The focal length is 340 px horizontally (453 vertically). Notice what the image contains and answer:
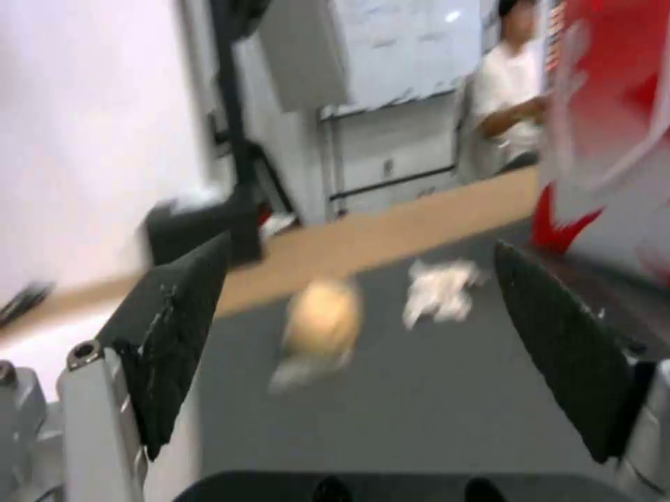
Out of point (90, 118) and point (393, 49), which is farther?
point (393, 49)

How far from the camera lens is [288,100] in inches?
77.35

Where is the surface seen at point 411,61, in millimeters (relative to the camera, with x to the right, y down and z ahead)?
(691, -1263, 3019)

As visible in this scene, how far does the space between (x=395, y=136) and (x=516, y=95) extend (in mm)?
1241

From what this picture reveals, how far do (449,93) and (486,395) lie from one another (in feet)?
10.954

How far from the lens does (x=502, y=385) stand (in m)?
0.319

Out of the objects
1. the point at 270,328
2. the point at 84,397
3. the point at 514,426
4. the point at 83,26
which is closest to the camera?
the point at 84,397

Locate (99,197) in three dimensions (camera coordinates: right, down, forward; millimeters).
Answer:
(-442, -75, 638)

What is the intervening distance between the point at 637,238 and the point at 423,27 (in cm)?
301.6

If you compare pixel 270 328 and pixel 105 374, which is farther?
pixel 270 328

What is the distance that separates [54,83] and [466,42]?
10.975 feet

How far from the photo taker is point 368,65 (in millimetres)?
2895

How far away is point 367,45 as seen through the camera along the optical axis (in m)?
2.865

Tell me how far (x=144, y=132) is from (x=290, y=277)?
14.15 inches

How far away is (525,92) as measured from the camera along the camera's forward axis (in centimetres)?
214.7

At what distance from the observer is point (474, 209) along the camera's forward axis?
71.1 centimetres

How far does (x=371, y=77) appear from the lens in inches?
115.01

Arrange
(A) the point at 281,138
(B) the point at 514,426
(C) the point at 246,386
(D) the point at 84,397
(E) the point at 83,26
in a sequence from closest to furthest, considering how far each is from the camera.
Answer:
1. (D) the point at 84,397
2. (B) the point at 514,426
3. (C) the point at 246,386
4. (E) the point at 83,26
5. (A) the point at 281,138

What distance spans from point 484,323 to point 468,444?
5.83 inches

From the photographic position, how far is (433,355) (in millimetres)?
366

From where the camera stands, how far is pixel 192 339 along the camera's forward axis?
0.328 ft

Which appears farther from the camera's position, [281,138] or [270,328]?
[281,138]

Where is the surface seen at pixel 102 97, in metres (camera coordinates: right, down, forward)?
(-0.416, -0.208, 0.608)
